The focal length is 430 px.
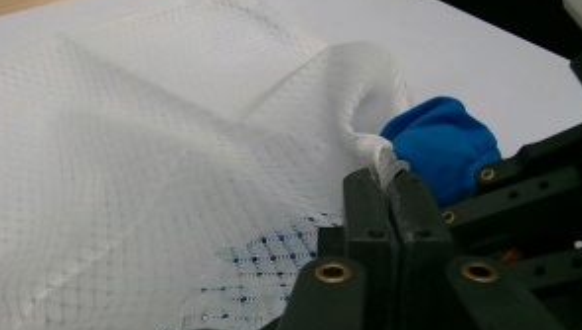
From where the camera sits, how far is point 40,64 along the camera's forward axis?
0.990ft

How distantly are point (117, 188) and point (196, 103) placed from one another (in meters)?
0.079

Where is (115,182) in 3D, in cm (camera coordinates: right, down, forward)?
(-9.0, 0.9, 23.0)

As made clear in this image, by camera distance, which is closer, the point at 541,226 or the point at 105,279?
the point at 541,226

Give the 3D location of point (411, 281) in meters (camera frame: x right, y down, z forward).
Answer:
(0.022, 0.021, 0.074)

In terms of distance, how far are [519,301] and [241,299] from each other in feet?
0.470

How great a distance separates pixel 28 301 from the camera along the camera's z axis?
7.12 inches

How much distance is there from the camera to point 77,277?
0.629ft

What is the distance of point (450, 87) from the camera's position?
0.308 meters

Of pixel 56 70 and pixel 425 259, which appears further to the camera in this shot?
pixel 56 70

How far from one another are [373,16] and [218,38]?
13.8cm

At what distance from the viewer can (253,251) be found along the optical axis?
199 millimetres

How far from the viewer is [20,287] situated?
0.604 ft

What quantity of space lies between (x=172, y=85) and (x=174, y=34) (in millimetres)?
66

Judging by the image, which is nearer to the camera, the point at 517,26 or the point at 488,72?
the point at 488,72

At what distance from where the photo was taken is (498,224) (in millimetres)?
130

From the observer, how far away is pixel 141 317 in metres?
0.183

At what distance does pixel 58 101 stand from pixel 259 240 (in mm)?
164

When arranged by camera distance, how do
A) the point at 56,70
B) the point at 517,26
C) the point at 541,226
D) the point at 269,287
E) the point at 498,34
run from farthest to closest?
the point at 517,26 > the point at 498,34 > the point at 56,70 > the point at 269,287 > the point at 541,226

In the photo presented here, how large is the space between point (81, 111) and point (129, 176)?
6.5cm

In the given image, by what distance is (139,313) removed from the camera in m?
0.184

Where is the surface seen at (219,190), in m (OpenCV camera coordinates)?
(-0.036, 0.013, 0.224)

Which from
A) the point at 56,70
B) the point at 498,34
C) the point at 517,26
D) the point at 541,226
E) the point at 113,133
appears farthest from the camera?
the point at 517,26
